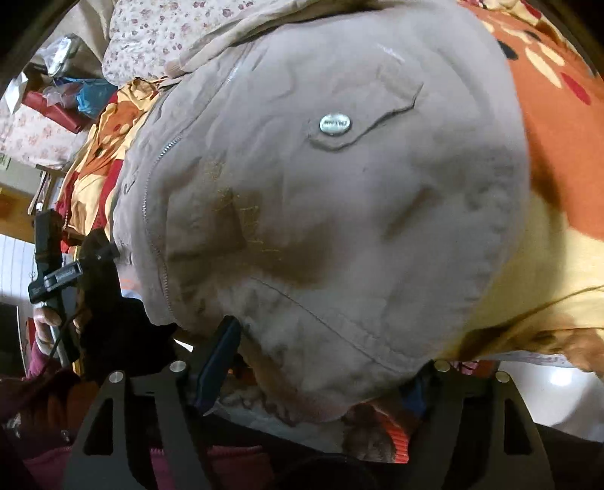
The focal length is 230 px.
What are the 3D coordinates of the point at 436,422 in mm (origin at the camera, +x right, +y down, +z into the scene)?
(37, 47, 46)

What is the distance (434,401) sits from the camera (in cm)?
5.6

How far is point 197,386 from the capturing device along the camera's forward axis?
0.217 ft

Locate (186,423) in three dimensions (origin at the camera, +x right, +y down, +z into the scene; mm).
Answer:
(-34, 47, 47)

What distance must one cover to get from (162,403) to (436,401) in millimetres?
88

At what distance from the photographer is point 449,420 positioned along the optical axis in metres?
0.045

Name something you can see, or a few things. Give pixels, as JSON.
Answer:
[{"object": "jacket", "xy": [321, 188]}]

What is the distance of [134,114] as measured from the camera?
0.461 meters

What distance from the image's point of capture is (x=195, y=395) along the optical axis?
0.207 feet

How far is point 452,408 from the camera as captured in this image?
0.162 feet

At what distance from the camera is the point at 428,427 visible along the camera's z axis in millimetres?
47

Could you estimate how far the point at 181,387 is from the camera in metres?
0.064
